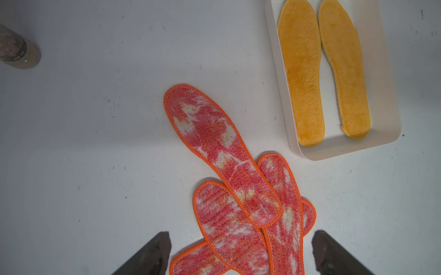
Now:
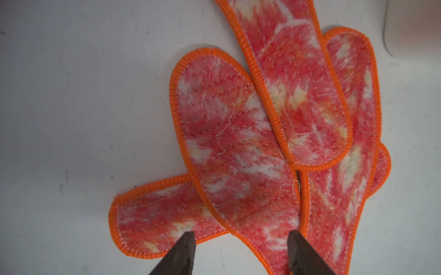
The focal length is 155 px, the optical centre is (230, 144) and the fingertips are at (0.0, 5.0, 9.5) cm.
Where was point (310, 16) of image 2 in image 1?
[248, 158]
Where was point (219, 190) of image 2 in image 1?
[221, 246]
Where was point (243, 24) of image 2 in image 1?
[220, 170]
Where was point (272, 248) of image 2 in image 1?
[257, 274]
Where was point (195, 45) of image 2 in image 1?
[201, 180]
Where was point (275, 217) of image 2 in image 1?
[253, 255]
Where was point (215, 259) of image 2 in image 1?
out of view
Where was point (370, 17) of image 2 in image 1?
[280, 142]
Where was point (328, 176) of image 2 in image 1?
[277, 226]
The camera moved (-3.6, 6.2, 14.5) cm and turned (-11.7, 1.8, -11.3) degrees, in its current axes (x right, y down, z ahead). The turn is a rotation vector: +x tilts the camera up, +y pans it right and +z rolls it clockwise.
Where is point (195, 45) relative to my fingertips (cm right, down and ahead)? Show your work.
In image 1: (201, 180)
Lens distortion: small, but non-square pixels can throw off triangulation
Depth by eye ≈ 11.7 cm
Right of the camera ≈ -2.7 cm
Down from the camera ≈ -7.1 cm
From the fingertips = (right, down, depth) − fingertips = (-2.7, -7.1, 11.7) − (0.0, 5.0, 9.5) = (-2.7, -12.1, 2.2) cm
If I closed now, would that point be between the fingertips? no
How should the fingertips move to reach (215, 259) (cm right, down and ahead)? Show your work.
In image 1: out of view, so can't triangulate
Depth by eye ≈ 15.2 cm
Right of the camera ≈ -1.5 cm
Down from the camera ≈ 10.6 cm
From the fingertips = (right, down, depth) − fingertips = (-1.5, 10.6, 15.2) − (0.0, 5.0, 9.5) = (-1.5, 5.6, 5.7) cm
If I closed now, would that point be between the fingertips? no
